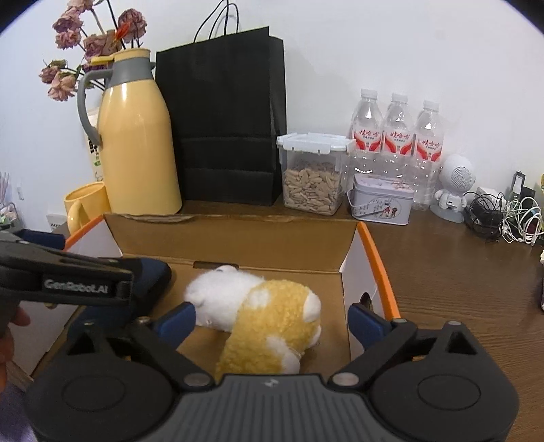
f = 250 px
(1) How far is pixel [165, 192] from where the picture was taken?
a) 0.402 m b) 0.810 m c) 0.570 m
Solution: a
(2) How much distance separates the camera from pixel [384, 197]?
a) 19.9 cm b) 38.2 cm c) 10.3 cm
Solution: b
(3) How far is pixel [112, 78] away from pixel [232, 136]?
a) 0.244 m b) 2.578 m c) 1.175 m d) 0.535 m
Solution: a
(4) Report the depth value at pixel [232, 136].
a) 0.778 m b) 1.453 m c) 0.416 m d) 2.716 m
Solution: c
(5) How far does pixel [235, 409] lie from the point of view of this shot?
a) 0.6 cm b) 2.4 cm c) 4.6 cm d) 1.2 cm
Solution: c
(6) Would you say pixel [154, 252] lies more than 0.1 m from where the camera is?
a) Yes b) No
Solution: a
